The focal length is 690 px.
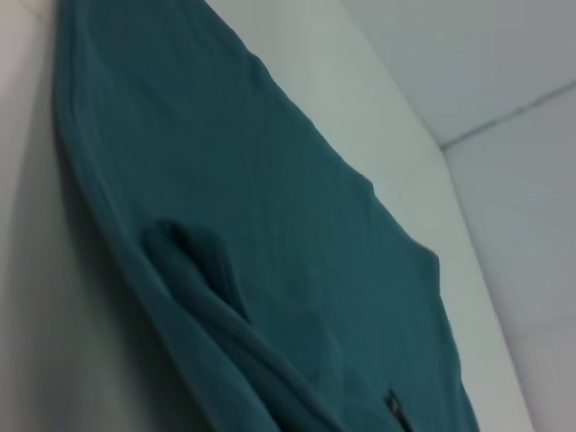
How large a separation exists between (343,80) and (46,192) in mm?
590

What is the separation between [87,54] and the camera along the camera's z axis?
0.340 metres

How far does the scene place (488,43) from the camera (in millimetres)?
1086

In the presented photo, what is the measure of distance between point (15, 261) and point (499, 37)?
975 millimetres

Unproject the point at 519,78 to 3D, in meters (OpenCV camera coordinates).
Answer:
(0.371, -0.222, 1.142)

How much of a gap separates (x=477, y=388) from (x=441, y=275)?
143 millimetres

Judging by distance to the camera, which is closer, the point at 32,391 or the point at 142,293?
the point at 32,391

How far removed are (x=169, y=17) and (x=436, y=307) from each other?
424 millimetres

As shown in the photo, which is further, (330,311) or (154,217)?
(330,311)

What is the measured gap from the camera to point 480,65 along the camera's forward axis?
3.659ft

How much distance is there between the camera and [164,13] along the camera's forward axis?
443mm

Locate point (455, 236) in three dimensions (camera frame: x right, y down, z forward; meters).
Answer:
(0.244, 0.030, 1.023)

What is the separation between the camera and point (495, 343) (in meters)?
0.945

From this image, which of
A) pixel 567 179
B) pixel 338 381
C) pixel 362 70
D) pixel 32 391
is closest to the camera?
pixel 32 391

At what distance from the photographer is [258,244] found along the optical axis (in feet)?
1.380

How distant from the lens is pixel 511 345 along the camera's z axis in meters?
1.005

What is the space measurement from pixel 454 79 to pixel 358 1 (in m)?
0.224

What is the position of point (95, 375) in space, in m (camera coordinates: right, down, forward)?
(-0.070, 0.058, 0.252)

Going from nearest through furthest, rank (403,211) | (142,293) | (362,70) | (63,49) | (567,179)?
(142,293) → (63,49) → (403,211) → (362,70) → (567,179)

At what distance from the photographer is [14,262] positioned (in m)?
0.242

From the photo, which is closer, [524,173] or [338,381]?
[338,381]

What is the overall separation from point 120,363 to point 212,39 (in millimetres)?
295

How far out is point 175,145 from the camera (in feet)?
1.247
